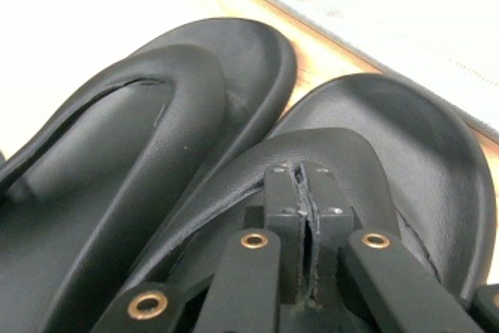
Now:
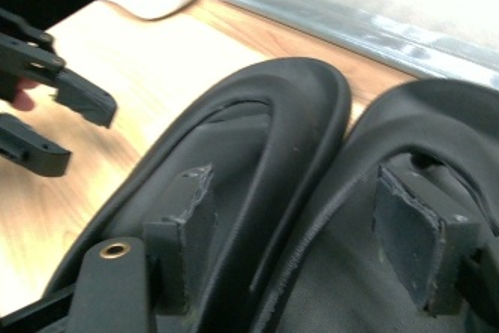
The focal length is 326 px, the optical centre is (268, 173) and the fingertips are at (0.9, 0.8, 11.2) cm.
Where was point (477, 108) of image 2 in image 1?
[417, 120]
